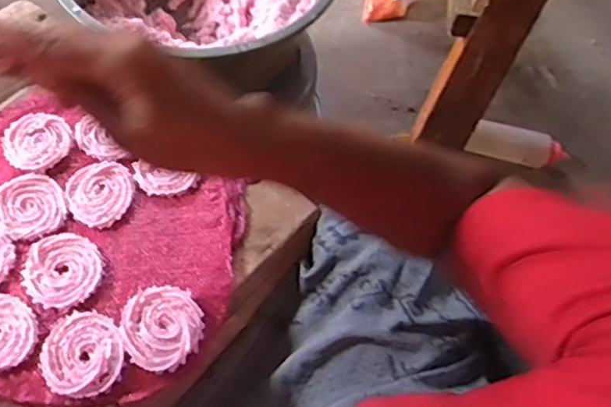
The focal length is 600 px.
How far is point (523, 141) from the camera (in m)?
1.02
